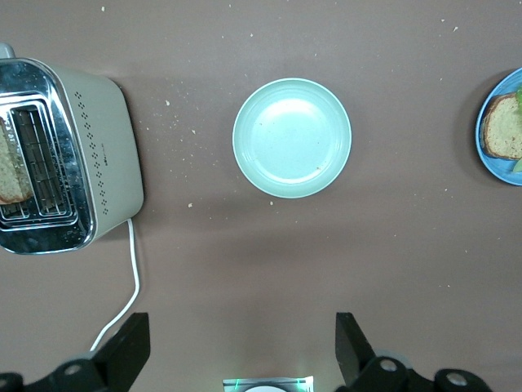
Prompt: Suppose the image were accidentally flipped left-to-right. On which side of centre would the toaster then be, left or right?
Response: right

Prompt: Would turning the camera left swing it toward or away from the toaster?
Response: toward

